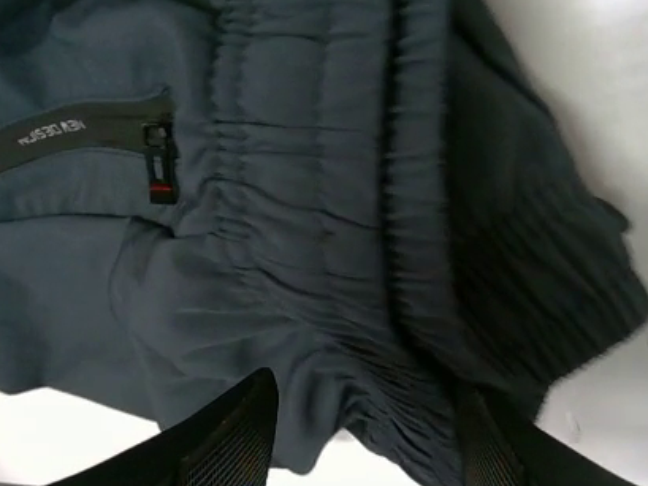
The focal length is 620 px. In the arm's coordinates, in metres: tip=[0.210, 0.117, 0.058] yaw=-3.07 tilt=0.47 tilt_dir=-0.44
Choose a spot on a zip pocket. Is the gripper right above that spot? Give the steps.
Zip pocket: at (140, 125)
Where the gripper would land: (378, 363)
Error right in the picture ≈ -0.091 m
Error up in the picture ≈ 0.037 m
Picture right, in the arm's axes = (cos(yaw), sin(yaw)) = (cos(-3.07), sin(-3.07)) = (-0.997, -0.072)
Picture up, in the arm's axes = (-sin(yaw), cos(yaw)) = (0.072, -0.997)
Move = error right · picture right + error up · picture up = -0.091 · (-0.997, -0.072) + 0.037 · (0.072, -0.997) = (0.093, -0.030) m
Target = tip + move = (0.210, 0.117) + (0.093, -0.030) = (0.303, 0.087) m
Distance to move = √(0.093² + (-0.030)²) = 0.098 m
Lined up (within 0.02 m)? 0.098 ≥ 0.02, so no
